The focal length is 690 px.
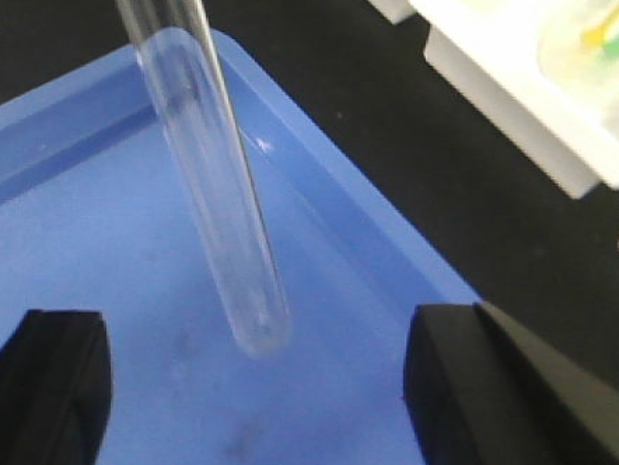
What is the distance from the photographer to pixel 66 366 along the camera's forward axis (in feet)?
0.317

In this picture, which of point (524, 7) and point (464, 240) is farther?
point (524, 7)

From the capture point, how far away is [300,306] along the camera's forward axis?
0.367 metres

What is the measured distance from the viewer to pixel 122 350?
1.113 ft

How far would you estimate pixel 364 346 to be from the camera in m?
0.363

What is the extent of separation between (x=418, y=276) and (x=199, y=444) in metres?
0.131

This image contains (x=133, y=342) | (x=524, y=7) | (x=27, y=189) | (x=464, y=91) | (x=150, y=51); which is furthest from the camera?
(x=524, y=7)

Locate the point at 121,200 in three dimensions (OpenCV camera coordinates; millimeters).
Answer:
(-104, -17, 377)

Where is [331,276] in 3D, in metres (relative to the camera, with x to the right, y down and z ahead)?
(0.011, 0.023, 0.373)

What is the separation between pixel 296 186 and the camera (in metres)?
0.380

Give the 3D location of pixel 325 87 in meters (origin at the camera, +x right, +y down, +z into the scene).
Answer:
(0.010, -0.092, 0.437)

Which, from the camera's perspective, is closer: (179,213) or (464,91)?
(179,213)

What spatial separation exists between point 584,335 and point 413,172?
0.412 ft

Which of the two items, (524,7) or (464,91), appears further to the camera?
(524,7)

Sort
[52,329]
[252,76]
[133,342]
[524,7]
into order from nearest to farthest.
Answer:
[52,329] → [133,342] → [252,76] → [524,7]

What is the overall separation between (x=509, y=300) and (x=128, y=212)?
21.3 cm

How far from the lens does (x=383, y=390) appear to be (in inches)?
14.00

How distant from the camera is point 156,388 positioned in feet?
1.098

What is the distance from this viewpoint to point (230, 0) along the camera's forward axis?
1.504ft

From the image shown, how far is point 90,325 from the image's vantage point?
106mm

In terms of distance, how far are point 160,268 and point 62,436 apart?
0.920ft

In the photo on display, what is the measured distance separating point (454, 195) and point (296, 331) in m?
0.130

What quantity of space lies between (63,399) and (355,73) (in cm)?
38.2
